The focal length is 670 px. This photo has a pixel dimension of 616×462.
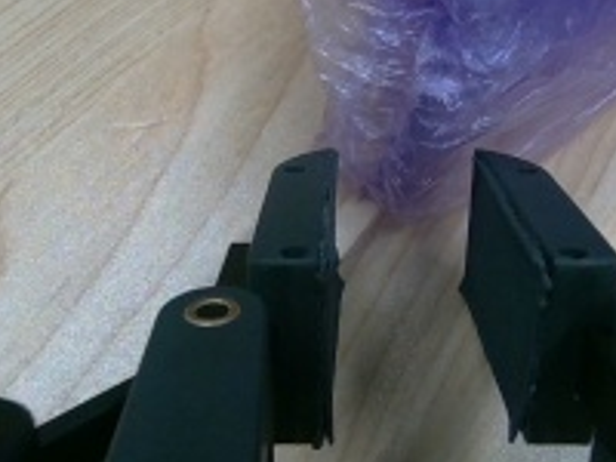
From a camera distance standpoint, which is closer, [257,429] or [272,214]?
[257,429]

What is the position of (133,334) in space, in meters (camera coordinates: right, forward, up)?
(-0.028, 0.111, -0.017)

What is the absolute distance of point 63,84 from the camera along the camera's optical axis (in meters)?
0.135

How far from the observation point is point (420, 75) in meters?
0.104

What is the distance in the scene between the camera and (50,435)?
6.7cm

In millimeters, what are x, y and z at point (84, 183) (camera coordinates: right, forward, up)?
(-41, 125, 9)

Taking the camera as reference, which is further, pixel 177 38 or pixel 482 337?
pixel 177 38

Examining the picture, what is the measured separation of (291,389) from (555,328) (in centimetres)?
3.1

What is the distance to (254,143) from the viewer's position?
0.126 metres

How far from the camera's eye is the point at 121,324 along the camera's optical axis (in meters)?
0.112

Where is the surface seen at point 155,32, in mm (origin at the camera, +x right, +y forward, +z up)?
(-32, 140, 42)

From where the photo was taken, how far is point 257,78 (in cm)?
13.3

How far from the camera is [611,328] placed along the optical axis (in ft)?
0.236

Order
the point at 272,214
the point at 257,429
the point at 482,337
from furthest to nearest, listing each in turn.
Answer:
the point at 482,337 → the point at 272,214 → the point at 257,429

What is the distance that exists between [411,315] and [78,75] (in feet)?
0.269

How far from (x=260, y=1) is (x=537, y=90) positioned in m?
0.064

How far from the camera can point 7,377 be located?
10.9cm

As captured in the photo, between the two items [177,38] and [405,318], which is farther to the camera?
[177,38]

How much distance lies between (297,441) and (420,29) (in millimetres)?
66

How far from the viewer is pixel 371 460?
0.100 meters

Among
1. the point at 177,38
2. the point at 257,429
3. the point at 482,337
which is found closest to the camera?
the point at 257,429

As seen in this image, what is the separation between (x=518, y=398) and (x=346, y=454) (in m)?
0.031

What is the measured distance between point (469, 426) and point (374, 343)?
0.019m
